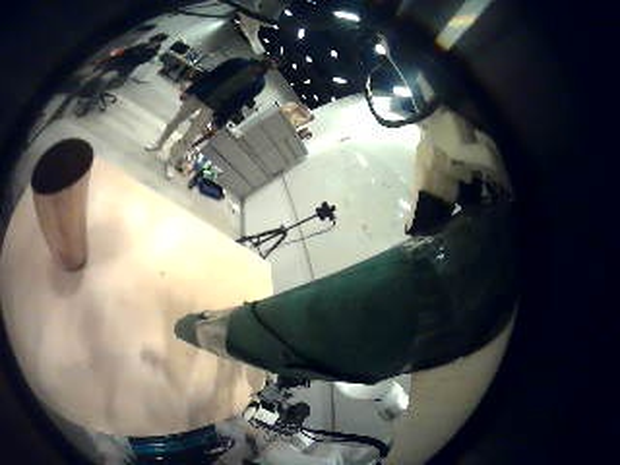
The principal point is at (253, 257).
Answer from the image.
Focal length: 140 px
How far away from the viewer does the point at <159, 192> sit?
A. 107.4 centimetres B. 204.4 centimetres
A. 107.4 centimetres
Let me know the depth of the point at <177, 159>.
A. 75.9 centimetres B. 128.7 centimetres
B. 128.7 centimetres
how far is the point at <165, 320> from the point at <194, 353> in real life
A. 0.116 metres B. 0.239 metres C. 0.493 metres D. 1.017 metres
A. 0.116 metres
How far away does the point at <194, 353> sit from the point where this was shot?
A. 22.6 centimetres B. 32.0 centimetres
B. 32.0 centimetres
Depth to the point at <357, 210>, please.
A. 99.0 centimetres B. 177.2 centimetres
A. 99.0 centimetres
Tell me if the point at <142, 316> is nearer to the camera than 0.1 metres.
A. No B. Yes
A. No
